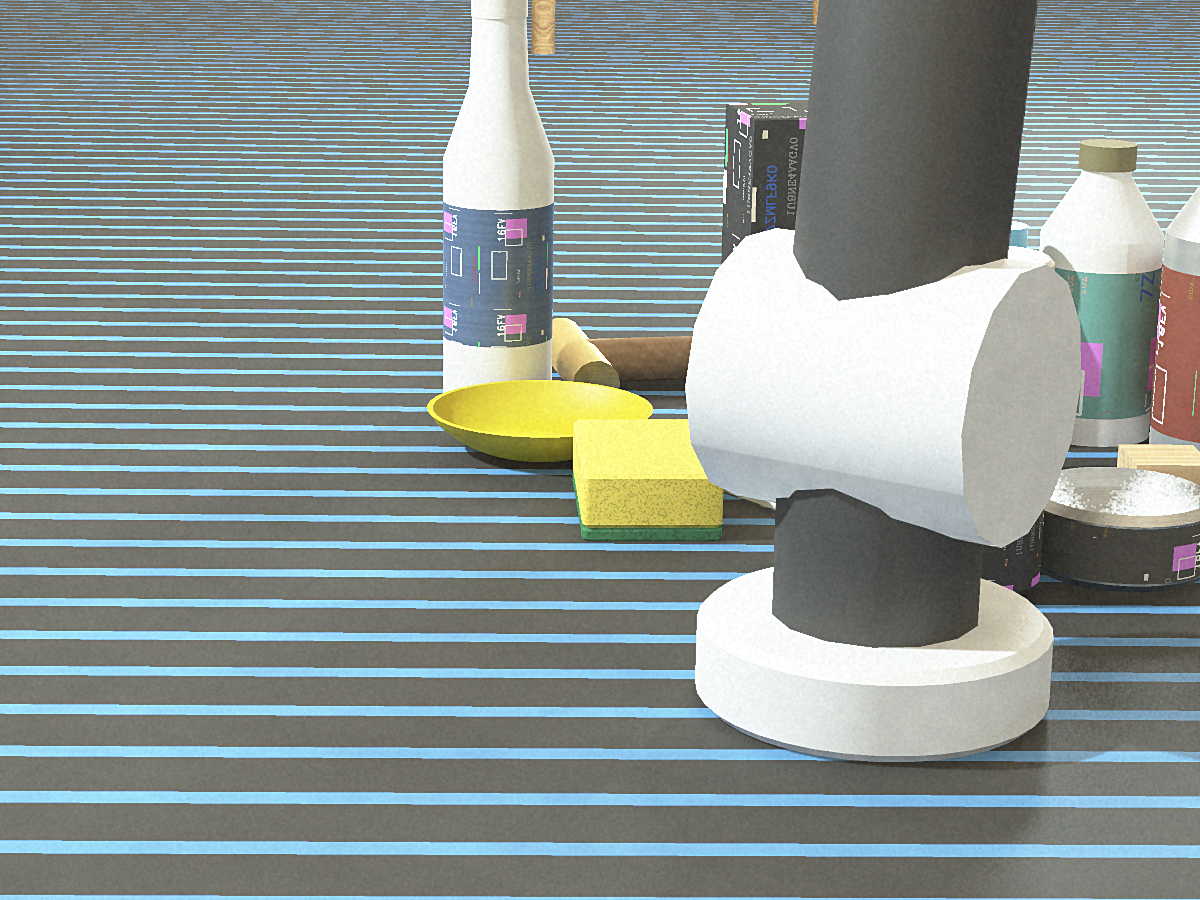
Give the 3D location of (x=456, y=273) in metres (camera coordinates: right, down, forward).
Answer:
(-0.077, -0.095, 1.342)

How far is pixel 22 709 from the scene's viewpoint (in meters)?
0.94

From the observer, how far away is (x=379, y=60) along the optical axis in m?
2.90

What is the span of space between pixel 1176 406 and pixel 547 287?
0.34 meters

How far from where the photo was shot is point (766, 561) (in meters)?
1.12

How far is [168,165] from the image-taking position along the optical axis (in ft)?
7.07

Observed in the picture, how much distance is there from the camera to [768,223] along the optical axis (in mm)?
1304

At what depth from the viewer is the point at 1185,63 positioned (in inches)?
118.37

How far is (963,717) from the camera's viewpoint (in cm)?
89.9

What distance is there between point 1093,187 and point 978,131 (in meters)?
0.44

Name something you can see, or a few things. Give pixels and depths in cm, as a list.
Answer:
- bowl (530, 415): 133.7 cm

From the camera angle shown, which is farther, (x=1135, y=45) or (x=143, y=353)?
(x=1135, y=45)

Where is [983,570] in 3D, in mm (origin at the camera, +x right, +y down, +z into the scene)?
(163, 51, 1061)

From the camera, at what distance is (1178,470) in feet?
3.80

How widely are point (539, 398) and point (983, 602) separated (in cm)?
42.8

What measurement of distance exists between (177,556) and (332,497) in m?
0.11

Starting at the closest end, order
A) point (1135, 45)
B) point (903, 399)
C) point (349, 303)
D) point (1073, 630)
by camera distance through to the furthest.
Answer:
point (903, 399)
point (1073, 630)
point (349, 303)
point (1135, 45)

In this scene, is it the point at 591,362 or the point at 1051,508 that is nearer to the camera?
the point at 1051,508
